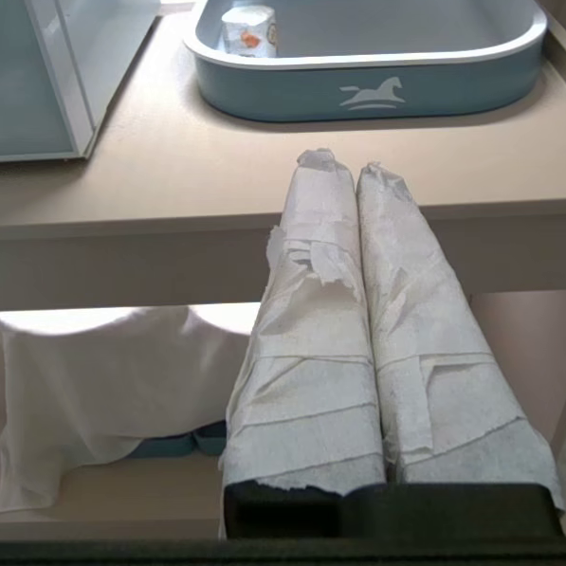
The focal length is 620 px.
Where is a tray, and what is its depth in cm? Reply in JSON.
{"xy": [409, 22], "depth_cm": 72.1}
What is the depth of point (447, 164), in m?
0.496
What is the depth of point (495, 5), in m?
0.697
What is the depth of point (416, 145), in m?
0.522
